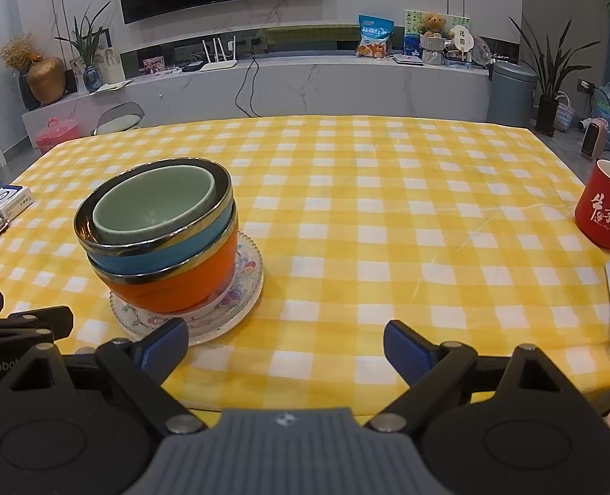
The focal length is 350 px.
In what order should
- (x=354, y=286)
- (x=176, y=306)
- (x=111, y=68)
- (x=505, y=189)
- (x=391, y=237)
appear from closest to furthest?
1. (x=176, y=306)
2. (x=354, y=286)
3. (x=391, y=237)
4. (x=505, y=189)
5. (x=111, y=68)

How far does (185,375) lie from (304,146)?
417 mm

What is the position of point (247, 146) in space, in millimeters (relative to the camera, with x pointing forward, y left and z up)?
(568, 97, 173)

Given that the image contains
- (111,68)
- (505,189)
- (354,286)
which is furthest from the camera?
(111,68)

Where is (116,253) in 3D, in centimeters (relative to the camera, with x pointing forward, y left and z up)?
(20.5, 12.4, -0.4)

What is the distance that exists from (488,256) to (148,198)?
337 millimetres

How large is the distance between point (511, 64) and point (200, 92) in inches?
66.86

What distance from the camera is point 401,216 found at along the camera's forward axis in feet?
1.302

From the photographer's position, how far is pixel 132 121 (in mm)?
1477

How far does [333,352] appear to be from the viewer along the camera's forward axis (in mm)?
264

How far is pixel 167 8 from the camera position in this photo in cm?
153.9

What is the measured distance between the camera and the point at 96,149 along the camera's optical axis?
64.2 cm

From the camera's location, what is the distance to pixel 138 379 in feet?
0.228

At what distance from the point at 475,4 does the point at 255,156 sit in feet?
6.165

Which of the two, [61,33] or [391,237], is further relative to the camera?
[61,33]

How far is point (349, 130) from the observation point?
0.603 meters

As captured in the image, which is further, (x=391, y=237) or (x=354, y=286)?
(x=391, y=237)

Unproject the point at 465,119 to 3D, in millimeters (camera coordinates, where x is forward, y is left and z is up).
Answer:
(1684, -895, 702)

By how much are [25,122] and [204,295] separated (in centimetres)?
278.8

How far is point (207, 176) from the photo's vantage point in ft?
0.840

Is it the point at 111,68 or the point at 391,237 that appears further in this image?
the point at 111,68

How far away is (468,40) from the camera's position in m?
1.547

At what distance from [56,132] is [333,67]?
1740mm
